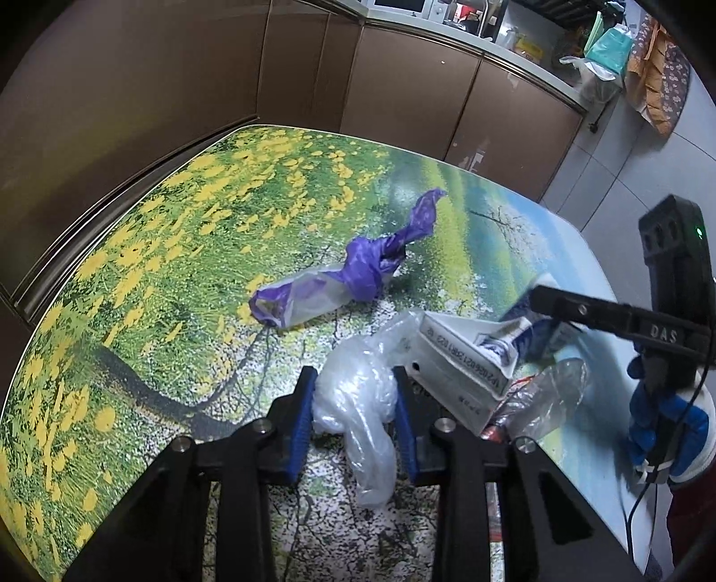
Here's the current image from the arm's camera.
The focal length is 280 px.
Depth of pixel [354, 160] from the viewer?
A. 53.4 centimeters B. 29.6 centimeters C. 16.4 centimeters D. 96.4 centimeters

B.

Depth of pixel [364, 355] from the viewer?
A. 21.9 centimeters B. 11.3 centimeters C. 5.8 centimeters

B.

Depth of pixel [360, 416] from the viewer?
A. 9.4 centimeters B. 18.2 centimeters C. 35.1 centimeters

A.

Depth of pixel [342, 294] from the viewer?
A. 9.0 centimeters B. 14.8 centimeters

B.

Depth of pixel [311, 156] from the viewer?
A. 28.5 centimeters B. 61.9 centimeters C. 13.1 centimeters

A.

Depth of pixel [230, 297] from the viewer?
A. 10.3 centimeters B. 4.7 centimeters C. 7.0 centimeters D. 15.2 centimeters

D.

